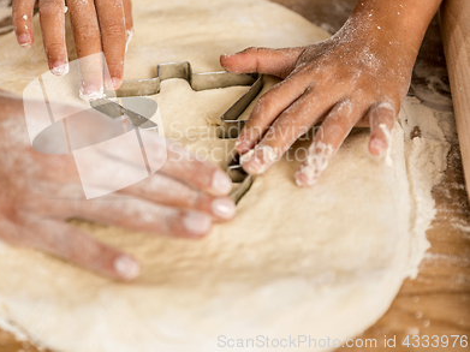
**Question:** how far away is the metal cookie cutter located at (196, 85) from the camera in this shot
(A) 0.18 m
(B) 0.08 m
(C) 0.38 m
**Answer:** C

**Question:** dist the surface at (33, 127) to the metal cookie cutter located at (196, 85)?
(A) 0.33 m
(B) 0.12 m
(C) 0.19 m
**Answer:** B

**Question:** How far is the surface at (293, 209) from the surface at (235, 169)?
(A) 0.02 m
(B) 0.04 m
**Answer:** B

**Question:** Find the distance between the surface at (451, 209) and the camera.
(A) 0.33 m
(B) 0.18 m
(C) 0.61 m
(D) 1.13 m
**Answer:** A

